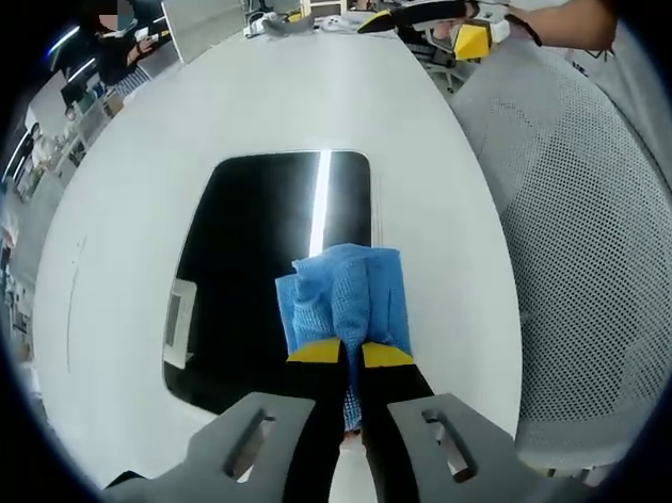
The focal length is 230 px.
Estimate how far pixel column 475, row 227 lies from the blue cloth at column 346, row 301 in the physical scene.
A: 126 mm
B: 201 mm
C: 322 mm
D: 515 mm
A
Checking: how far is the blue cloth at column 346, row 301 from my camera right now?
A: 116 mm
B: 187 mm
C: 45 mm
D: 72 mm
A
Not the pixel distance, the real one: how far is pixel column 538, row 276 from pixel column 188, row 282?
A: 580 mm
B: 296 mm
B
